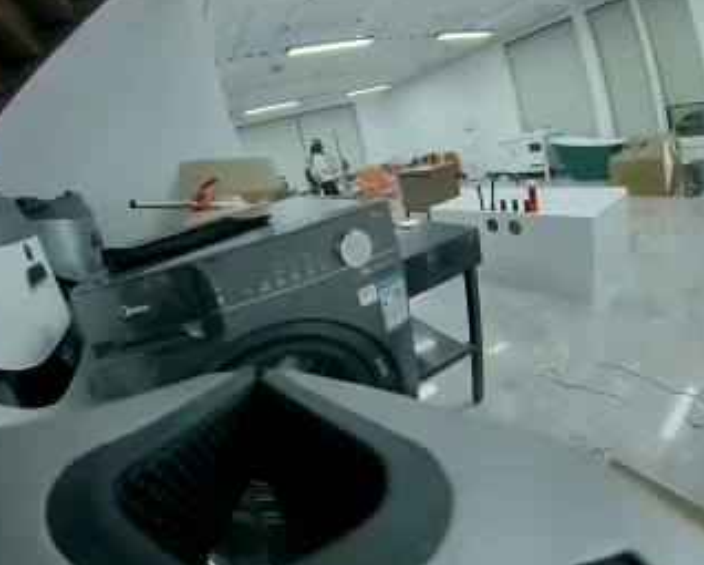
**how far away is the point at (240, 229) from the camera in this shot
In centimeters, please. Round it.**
70

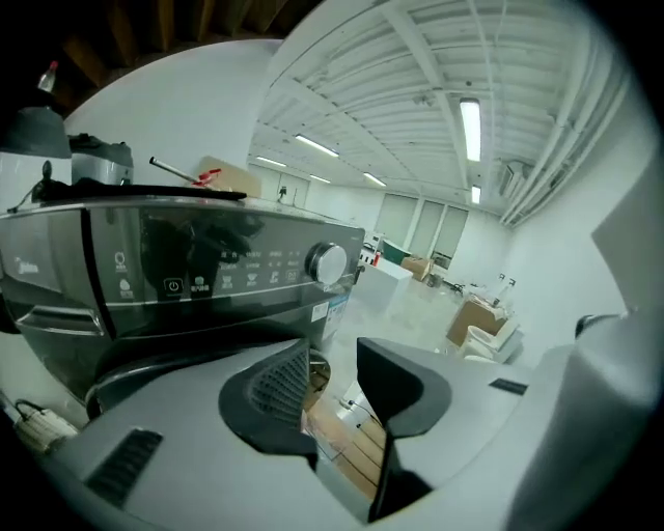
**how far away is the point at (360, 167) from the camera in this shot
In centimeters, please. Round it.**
499

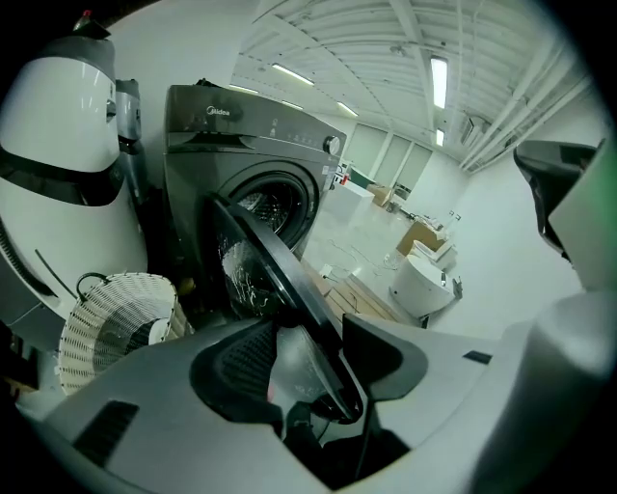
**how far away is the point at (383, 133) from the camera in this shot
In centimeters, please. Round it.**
486

